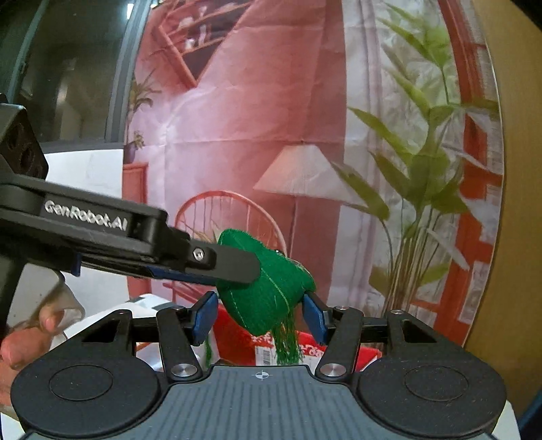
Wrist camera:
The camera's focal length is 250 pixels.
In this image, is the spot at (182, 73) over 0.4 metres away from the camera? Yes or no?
Yes.
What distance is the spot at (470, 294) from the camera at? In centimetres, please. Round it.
43 centimetres.
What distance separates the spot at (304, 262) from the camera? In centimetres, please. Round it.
63 centimetres.
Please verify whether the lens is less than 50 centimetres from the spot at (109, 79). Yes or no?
No.
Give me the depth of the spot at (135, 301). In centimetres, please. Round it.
68 centimetres.
